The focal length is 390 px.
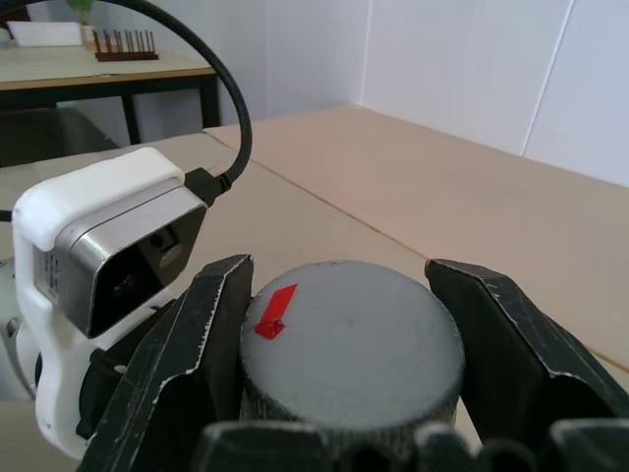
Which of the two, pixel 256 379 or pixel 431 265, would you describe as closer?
pixel 256 379

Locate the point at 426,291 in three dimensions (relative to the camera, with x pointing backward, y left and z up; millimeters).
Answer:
(-89, -26, -13)

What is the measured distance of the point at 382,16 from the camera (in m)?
0.765

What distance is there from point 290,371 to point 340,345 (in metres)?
0.011

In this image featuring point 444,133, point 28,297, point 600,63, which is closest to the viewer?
point 28,297

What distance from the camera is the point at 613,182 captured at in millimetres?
563

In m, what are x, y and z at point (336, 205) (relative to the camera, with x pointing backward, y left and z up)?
(-0.467, -0.031, 0.035)

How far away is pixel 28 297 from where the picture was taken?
0.395 ft

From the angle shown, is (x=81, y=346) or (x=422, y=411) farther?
(x=81, y=346)

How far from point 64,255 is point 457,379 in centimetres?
10.2

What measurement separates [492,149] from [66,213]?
0.710m

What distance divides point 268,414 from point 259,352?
0.038 ft

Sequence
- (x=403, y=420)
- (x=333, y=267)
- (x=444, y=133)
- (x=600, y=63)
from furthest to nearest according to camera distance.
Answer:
(x=444, y=133) > (x=600, y=63) > (x=333, y=267) > (x=403, y=420)

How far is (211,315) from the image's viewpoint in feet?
0.222

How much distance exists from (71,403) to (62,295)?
45 mm

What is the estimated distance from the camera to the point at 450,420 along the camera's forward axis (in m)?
0.070

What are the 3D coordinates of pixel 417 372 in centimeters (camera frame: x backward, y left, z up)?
(-7.2, -2.0, -2.6)

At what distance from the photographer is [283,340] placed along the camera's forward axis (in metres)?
0.077

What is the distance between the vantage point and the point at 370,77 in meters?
0.828

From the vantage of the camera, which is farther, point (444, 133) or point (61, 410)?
point (444, 133)

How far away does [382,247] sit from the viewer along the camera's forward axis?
15.48 inches

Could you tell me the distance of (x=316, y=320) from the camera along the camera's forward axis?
0.081 metres

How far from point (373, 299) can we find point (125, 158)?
0.087 metres
